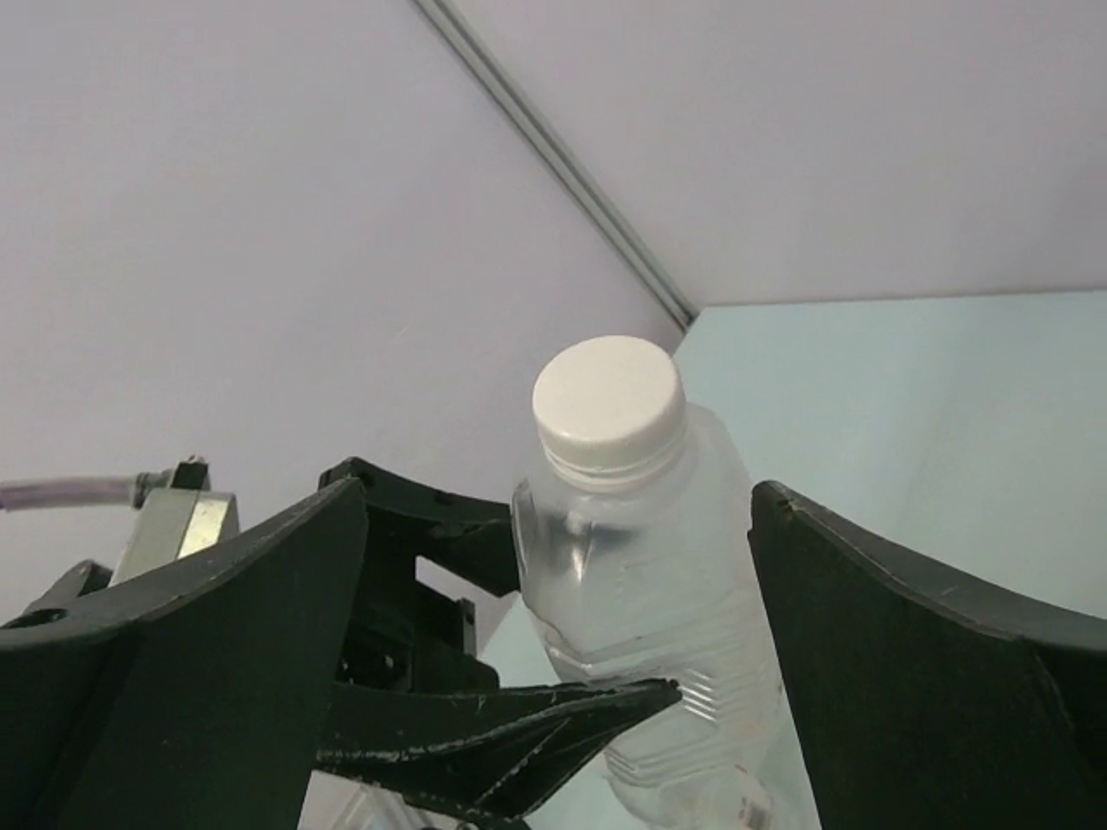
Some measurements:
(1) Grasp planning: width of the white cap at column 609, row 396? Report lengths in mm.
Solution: That'd be about 39 mm.
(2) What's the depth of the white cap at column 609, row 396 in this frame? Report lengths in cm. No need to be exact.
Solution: Close to 18 cm.
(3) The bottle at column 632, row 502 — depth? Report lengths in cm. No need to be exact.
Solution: The depth is 19 cm.
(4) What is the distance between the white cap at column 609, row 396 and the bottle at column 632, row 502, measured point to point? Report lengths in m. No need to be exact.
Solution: Somewhere around 0.03 m.
